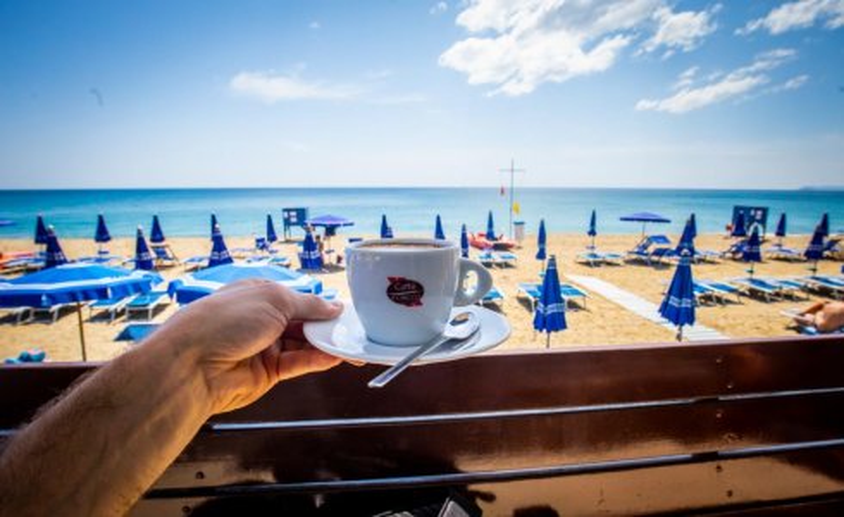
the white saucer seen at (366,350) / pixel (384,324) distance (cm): 3.6
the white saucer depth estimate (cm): 33.1
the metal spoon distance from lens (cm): 36.1
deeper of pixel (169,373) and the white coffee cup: white coffee cup
